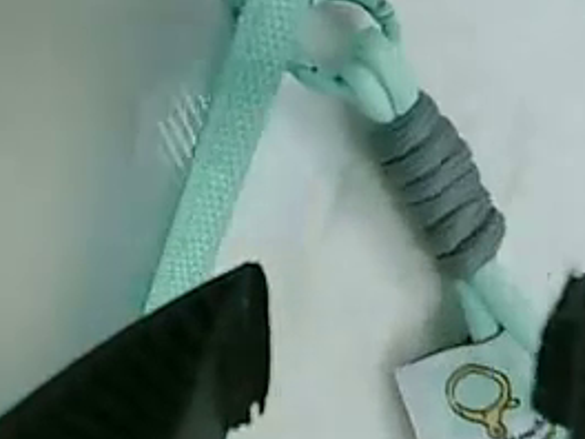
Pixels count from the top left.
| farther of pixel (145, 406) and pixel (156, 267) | pixel (156, 267) |
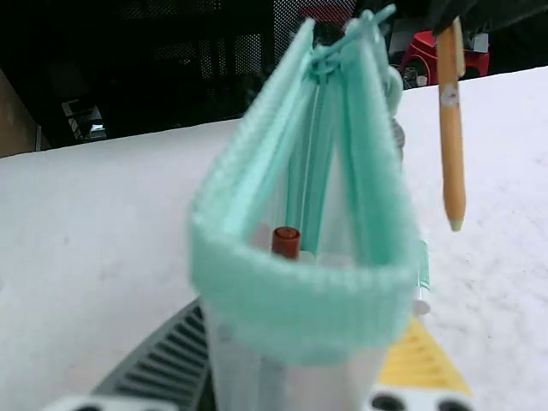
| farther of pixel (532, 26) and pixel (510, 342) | pixel (532, 26) |
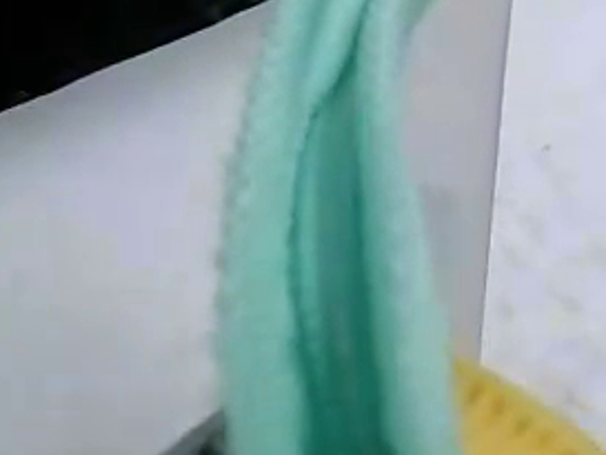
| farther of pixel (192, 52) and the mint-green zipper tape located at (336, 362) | pixel (192, 52) |
